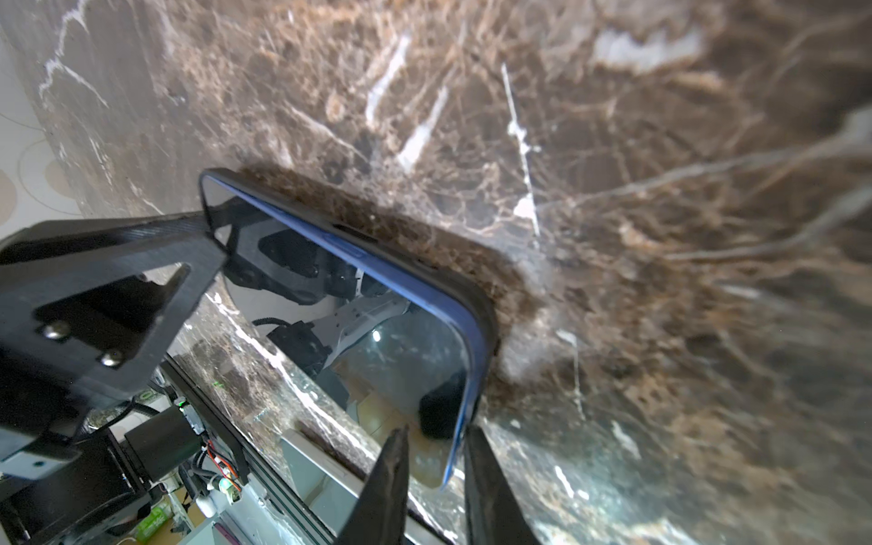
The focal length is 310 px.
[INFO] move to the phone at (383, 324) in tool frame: Left: 1.6 centimetres; up: 2.6 centimetres; forward: 2.2 centimetres.
